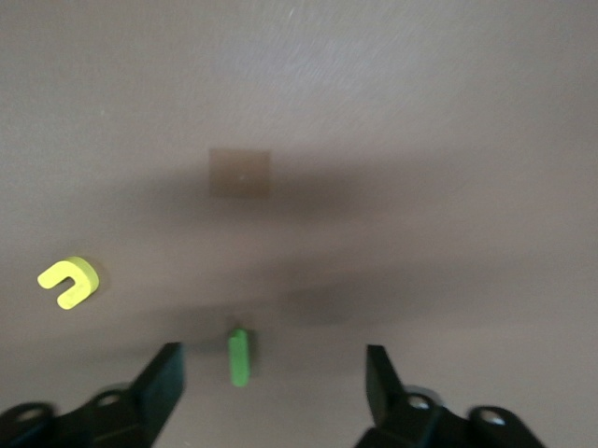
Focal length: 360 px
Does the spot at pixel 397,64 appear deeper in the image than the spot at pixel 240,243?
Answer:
No
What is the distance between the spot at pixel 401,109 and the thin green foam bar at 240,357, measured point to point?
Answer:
The vector from the spot at pixel 401,109 to the thin green foam bar at 240,357 has a length of 15.2 centimeters.
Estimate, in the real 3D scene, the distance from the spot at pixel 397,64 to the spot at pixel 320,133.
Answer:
As the crow flies, the spot at pixel 397,64 to the spot at pixel 320,133 is 4.5 centimeters.
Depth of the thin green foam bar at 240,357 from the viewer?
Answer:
The camera is separated from the thin green foam bar at 240,357 by 19.8 centimeters.
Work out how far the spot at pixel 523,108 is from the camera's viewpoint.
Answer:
The spot at pixel 523,108 sits 16.3 centimeters from the camera.
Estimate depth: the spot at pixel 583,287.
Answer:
From the viewpoint of this photo, the spot at pixel 583,287 is 18.4 centimeters away.
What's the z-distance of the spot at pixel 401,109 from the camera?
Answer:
Relative to the camera, the spot at pixel 401,109 sits at a depth of 16.5 centimeters.
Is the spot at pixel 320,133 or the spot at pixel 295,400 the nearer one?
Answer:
Depth-wise, of the spot at pixel 320,133 and the spot at pixel 295,400, the nearer is the spot at pixel 320,133.
